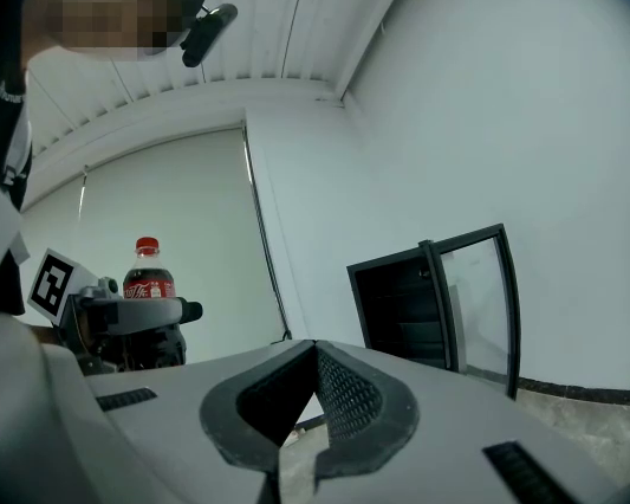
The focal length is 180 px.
| range to the spot at 258,97 | 128 cm |
| distance from camera to the fridge seen at 398,299 | 91 cm |
| the spot at 364,165 or the spot at 293,180 farther away | the spot at 364,165 |
| the spot at 244,320 depth value | 120 cm |
| viewer distance to the spot at 306,194 | 126 cm |
| lens-to-spot at 245,115 distance | 128 cm |
| camera-to-spot at 328,286 distance | 118 cm |
